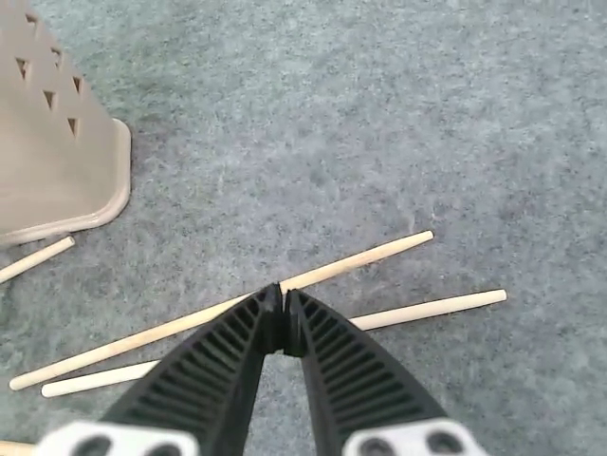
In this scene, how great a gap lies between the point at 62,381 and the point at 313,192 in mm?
137

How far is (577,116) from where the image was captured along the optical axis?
0.214 meters

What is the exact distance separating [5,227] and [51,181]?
1.80 inches

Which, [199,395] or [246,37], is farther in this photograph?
[246,37]

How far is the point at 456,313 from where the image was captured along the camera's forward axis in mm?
176

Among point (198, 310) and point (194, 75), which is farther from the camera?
point (194, 75)

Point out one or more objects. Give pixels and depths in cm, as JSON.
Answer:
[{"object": "basket", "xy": [57, 161], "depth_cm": 18.1}]

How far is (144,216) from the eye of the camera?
0.216 meters

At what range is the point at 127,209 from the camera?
219 mm

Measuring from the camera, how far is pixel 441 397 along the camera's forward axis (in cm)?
16.2

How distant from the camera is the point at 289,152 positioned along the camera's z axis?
22.5 cm

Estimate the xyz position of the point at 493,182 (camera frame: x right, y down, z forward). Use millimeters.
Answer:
(85, -22, 202)

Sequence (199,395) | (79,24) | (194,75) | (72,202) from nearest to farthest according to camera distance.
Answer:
(199,395) < (72,202) < (194,75) < (79,24)

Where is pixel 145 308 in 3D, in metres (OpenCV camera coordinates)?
(-0.076, 0.035, 0.193)

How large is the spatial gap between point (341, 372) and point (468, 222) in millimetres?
122

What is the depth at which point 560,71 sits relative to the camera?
22.9cm

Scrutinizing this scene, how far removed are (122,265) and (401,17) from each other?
21.6cm

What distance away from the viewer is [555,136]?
0.210 m
